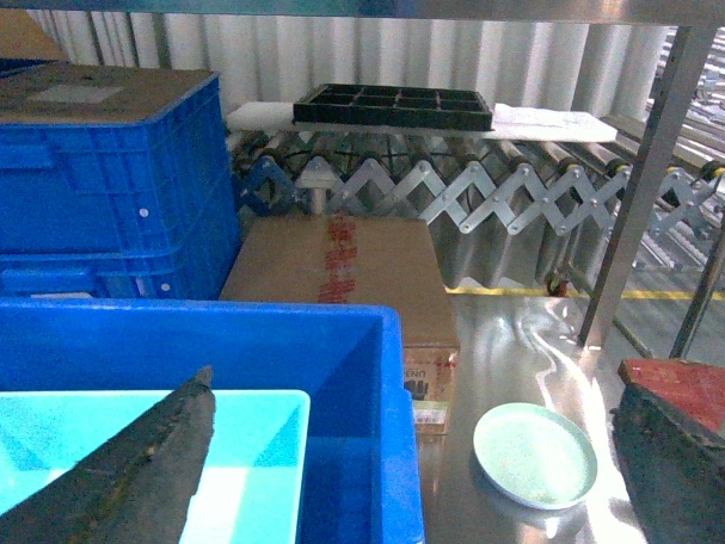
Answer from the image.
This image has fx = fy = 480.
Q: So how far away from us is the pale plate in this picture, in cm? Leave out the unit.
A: 75.0
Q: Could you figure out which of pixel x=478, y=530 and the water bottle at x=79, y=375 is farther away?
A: Not in the image.
